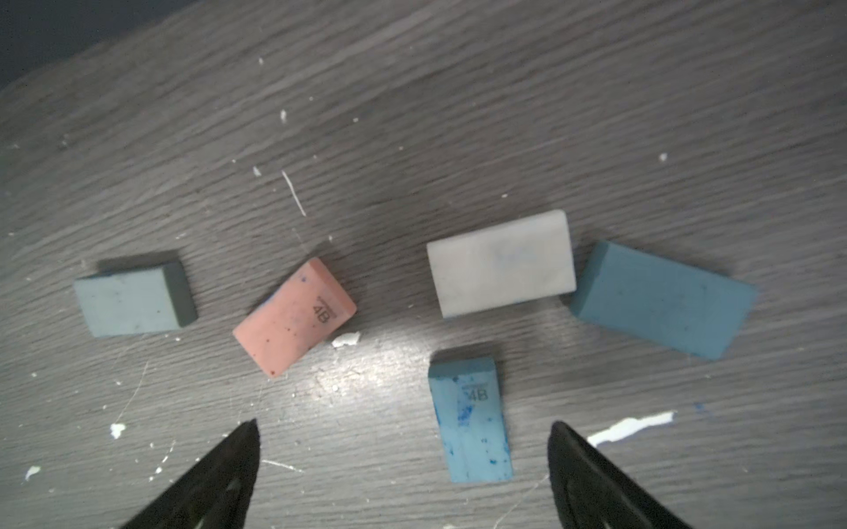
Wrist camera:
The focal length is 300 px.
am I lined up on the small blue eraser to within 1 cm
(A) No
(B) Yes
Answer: A
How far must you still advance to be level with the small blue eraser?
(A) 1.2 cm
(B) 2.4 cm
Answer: A
